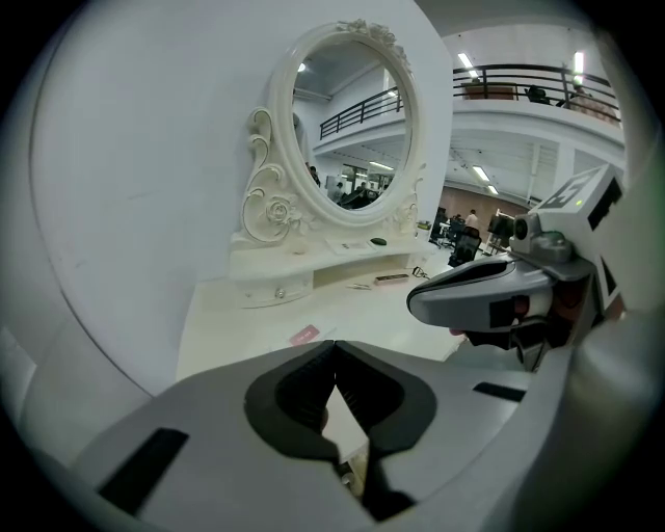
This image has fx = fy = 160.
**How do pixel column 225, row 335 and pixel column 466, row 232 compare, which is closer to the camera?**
pixel column 225, row 335

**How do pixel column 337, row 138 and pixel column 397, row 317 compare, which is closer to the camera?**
pixel column 397, row 317

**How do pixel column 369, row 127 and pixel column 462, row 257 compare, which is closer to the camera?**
pixel column 462, row 257

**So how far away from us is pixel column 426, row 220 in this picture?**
around 0.74 m

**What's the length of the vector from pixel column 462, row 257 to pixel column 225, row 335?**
around 3.32 m

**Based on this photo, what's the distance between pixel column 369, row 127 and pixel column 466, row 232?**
around 3.61 m

